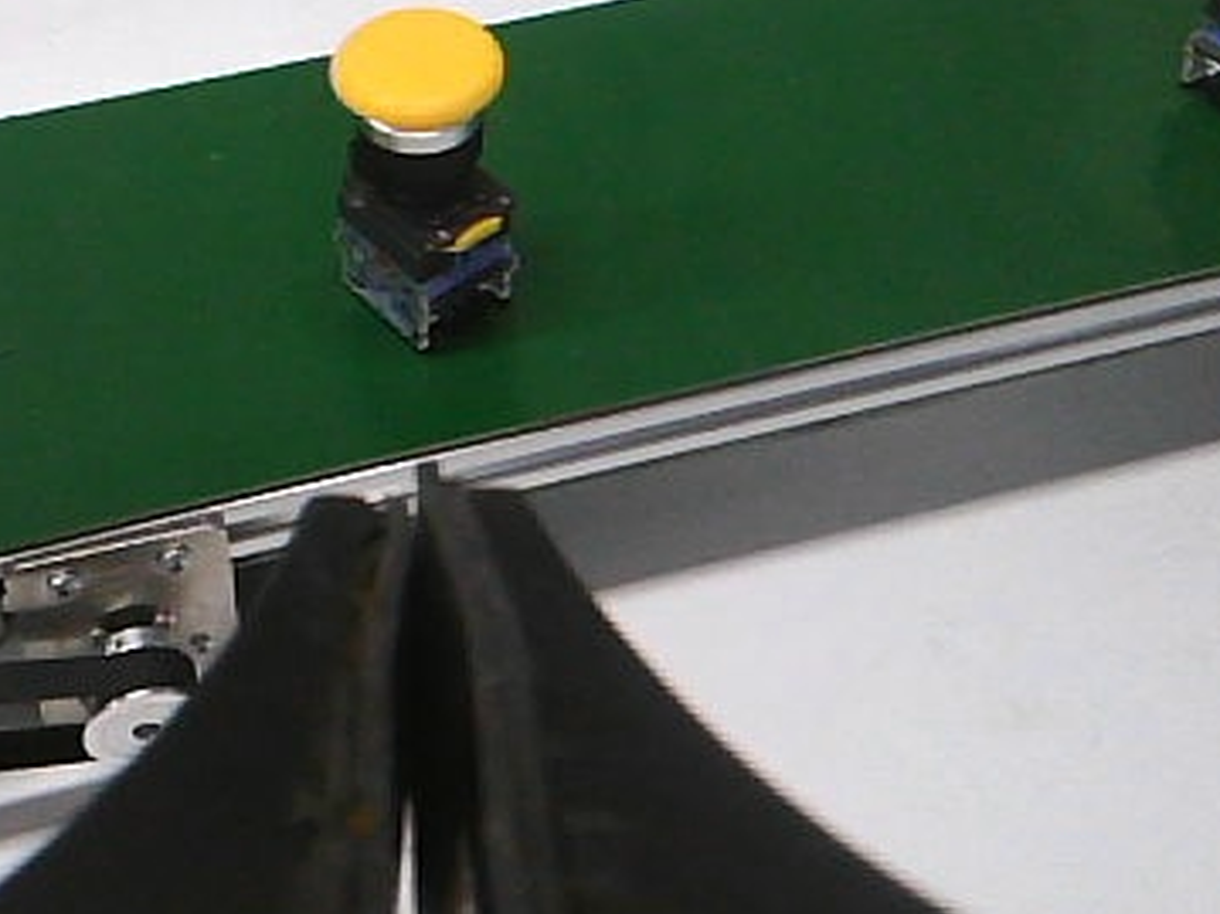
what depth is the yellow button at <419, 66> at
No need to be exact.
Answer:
Maybe 0.36 metres.
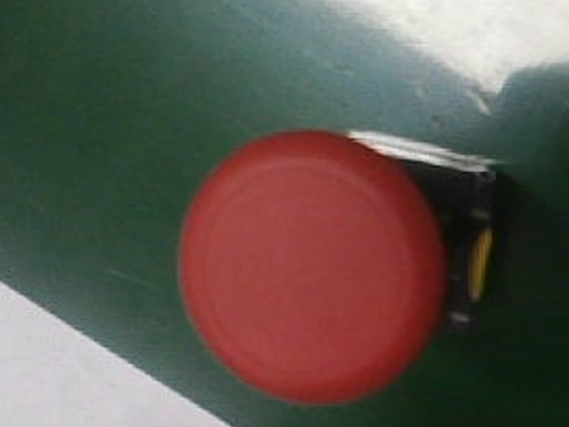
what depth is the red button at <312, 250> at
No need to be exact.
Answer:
Maybe 0.13 metres.
